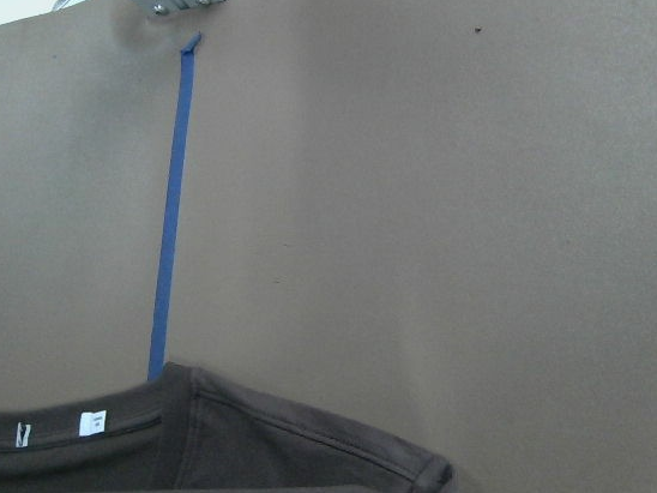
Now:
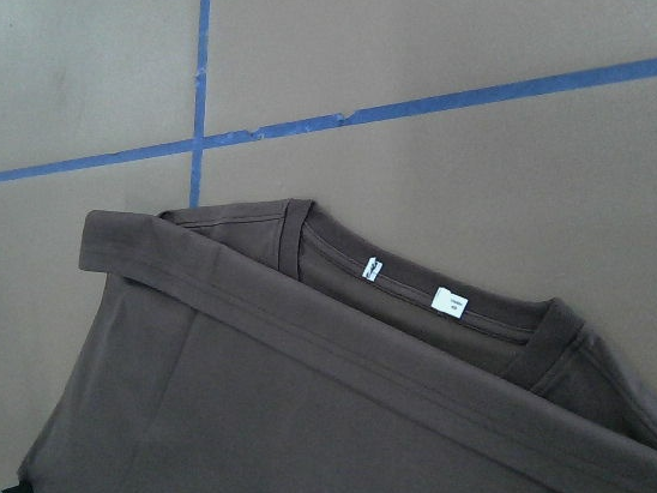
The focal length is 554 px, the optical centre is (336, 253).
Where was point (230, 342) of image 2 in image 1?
out of view
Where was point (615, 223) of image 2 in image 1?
out of view
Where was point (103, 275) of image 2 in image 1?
out of view
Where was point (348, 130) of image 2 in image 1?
out of view
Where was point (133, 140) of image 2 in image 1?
out of view
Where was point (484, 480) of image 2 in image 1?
out of view
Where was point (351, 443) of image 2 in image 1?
out of view
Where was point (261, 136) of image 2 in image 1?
out of view
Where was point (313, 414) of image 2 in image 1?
out of view
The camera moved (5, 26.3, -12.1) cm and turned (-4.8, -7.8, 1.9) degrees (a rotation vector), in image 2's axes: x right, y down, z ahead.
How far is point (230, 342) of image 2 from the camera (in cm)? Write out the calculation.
In image 1: out of view, so can't triangulate
Depth by eye ≈ 39.6 cm
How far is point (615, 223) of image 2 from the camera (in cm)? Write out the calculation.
In image 1: out of view, so can't triangulate
Depth by eye ≈ 29.4 cm
